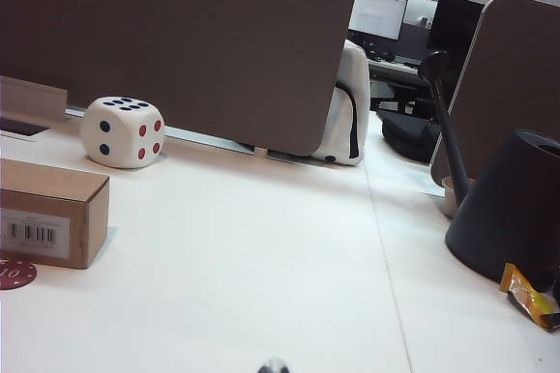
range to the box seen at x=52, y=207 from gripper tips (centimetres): 34.6
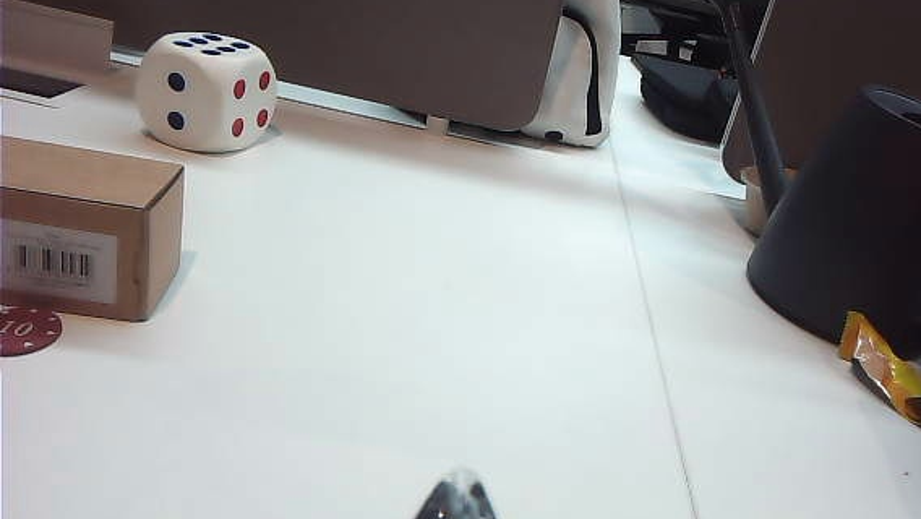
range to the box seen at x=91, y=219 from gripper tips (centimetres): 34.5
